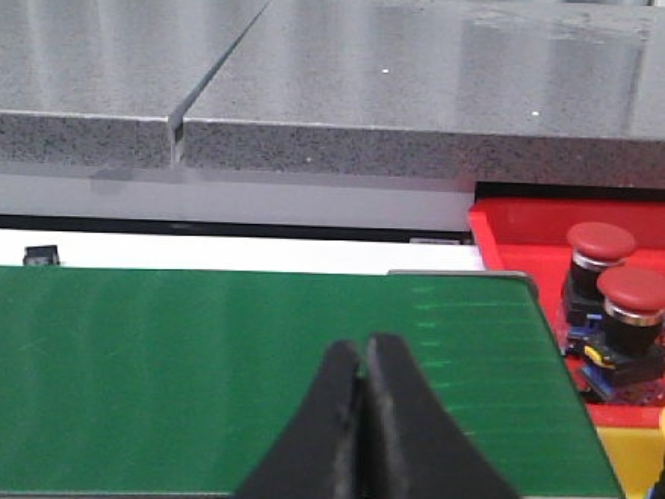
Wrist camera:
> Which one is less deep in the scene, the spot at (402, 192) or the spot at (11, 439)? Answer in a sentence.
The spot at (402, 192) and the spot at (11, 439) differ in depth, and the closer of them is the spot at (11, 439).
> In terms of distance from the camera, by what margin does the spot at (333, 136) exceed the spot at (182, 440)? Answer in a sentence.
The difference in camera distance, the spot at (333, 136) minus the spot at (182, 440), is 24.2 cm.
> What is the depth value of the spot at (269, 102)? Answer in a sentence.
By my estimate, the spot at (269, 102) is 56.4 cm from the camera.
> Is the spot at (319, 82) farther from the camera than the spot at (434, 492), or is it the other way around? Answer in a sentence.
Comparing the spot at (434, 492) and the spot at (319, 82), the more distant object is the spot at (319, 82).
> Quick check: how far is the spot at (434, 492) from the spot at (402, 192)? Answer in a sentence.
The Euclidean distance from the spot at (434, 492) to the spot at (402, 192) measures 48.6 cm.
